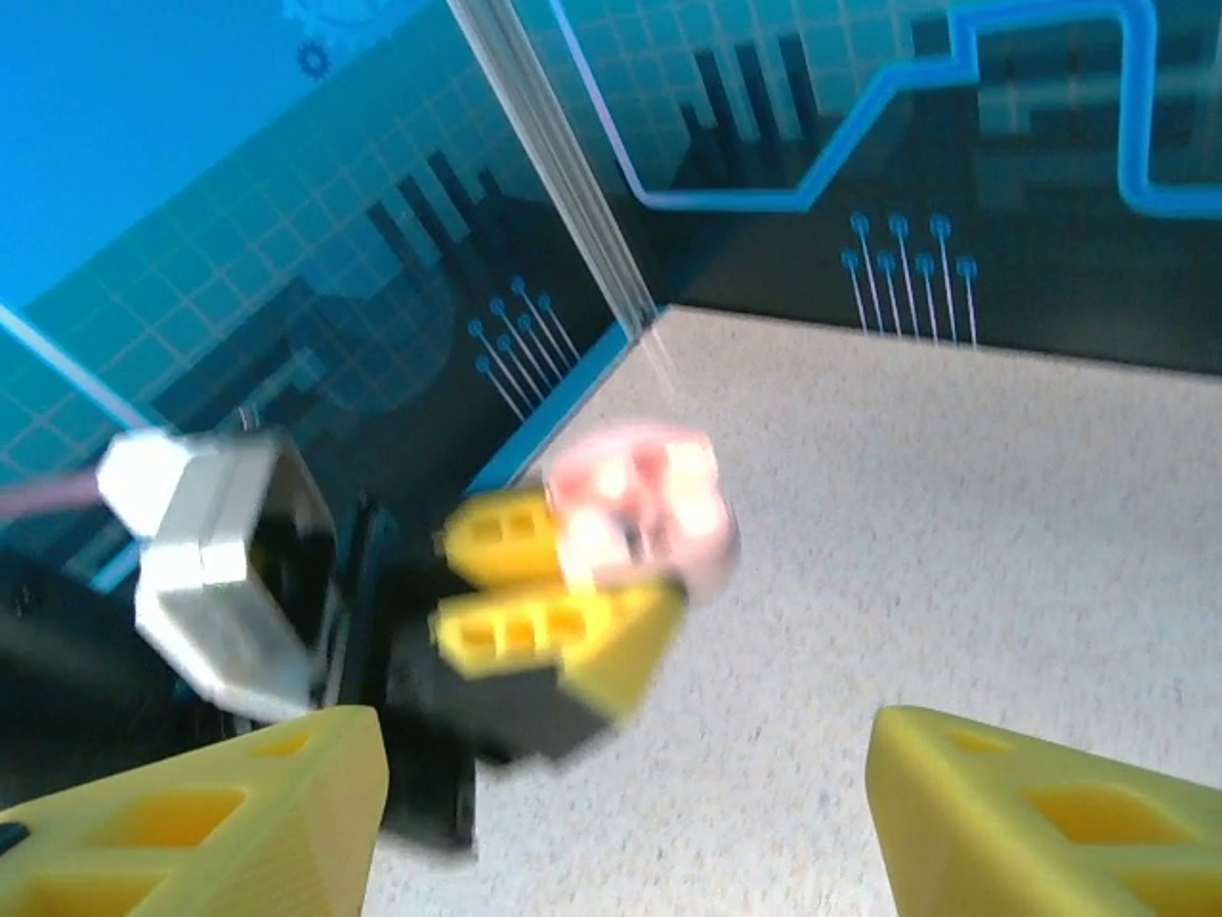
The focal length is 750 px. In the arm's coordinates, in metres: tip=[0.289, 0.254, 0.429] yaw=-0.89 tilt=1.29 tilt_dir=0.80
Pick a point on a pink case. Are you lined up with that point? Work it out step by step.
Pink case: at (644, 503)
Spot straight below the gripper: below the picture
Offset right in the picture: about -0.017 m
Offset up in the picture: about 0.096 m
Picture right, in the arm's axes = (cos(yaw), sin(yaw)) = (cos(-0.89), sin(-0.89)) = (0.629, -0.777)
Picture up, in the arm's axes = (-sin(yaw), cos(yaw)) = (0.777, 0.629)
Move = offset right * picture right + offset up * picture up = -0.017 * (0.629, -0.777) + 0.096 * (0.777, 0.629) = (0.064, 0.074) m
Target = tip + move = (0.289, 0.254) + (0.064, 0.074) = (0.353, 0.328) m
Length of the move = sqrt(0.064^2 + 0.074^2) = 0.098 m
Lined up (within 0.02 m)? 0.098 >= 0.02, so no
